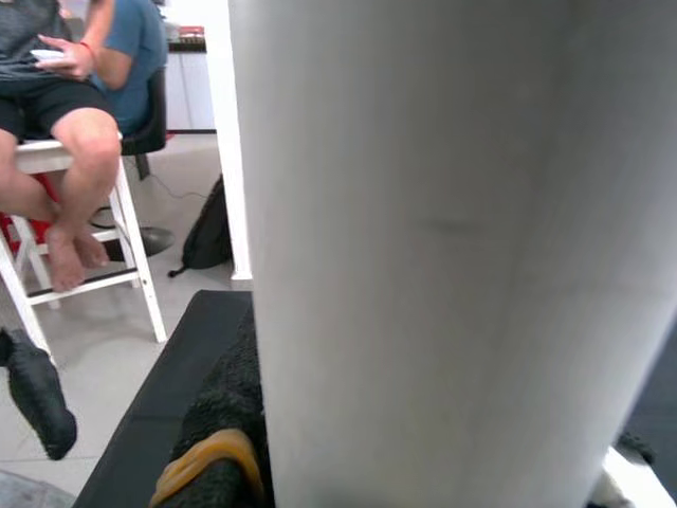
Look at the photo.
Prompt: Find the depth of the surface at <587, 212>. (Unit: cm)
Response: approximately 4.6 cm

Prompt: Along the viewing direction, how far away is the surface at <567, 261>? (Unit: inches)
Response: approximately 1.9 in

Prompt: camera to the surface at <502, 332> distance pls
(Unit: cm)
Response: approximately 5.1 cm

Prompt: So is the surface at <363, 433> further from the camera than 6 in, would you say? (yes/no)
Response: no

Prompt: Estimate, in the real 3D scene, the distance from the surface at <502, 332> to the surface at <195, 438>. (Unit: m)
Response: approximately 0.046 m

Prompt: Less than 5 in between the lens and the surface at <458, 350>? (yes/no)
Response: yes

